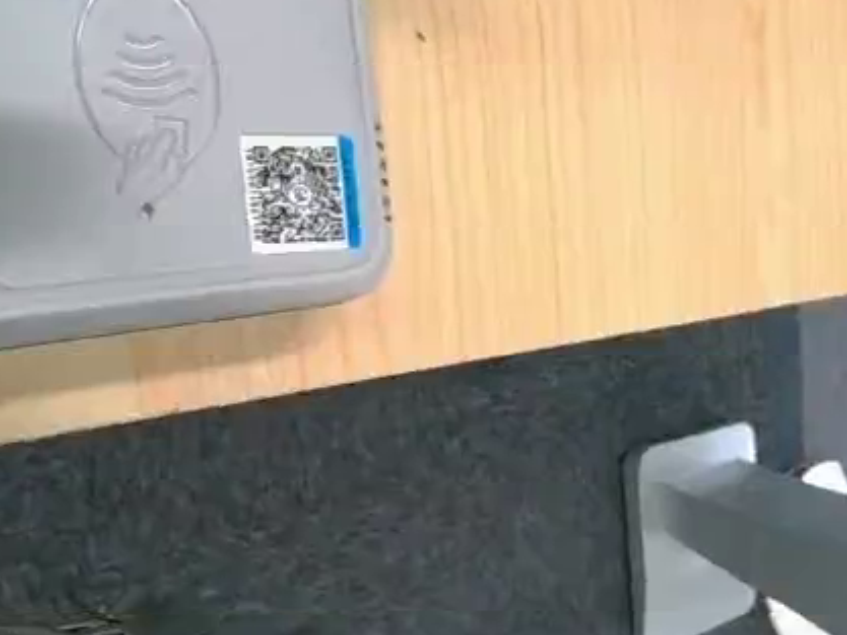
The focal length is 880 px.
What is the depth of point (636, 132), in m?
0.256
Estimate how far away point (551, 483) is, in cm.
128.2
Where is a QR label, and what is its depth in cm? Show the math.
Position in the image: (297, 167)
Opposite edges: (296, 137), (300, 250)
Apparent size = sqrt((300 - 296)^2 + (250 - 137)^2) = 113 px
Real size ≈ 2.2 cm
Depth = focal length * real size / apparent size = 880 * 2.2 / 113 = 17.1 cm
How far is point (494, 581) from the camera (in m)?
1.239
